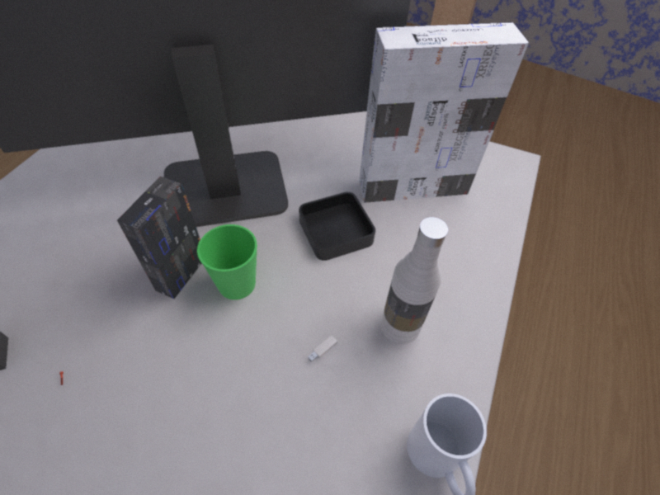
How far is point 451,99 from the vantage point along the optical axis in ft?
2.143

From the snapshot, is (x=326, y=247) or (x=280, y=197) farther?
(x=280, y=197)

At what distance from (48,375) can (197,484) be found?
0.262 m

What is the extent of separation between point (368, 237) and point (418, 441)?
330 mm

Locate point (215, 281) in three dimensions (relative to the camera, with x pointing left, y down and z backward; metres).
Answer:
(0.166, 0.050, -0.636)

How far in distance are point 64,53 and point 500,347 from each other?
721mm

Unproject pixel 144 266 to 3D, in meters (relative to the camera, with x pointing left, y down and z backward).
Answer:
(0.265, 0.028, -0.627)

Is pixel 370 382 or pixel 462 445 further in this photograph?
pixel 370 382

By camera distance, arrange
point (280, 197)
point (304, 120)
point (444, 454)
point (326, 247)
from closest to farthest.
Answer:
point (444, 454), point (326, 247), point (280, 197), point (304, 120)

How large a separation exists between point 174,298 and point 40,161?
17.51 inches

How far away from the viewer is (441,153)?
0.737 meters

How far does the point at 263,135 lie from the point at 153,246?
423 millimetres

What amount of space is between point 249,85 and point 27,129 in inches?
12.93

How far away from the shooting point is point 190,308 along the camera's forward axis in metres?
0.668

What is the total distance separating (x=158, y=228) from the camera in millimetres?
577

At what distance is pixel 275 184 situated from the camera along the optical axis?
2.689 feet

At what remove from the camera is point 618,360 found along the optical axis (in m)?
1.533

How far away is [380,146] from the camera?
70.7 centimetres

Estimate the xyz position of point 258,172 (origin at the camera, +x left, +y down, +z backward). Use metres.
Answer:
(0.137, -0.145, -0.838)

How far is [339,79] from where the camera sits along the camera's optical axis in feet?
2.258

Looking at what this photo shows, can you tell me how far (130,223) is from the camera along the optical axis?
21.45 inches

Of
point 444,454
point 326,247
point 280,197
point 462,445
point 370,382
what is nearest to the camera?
point 444,454
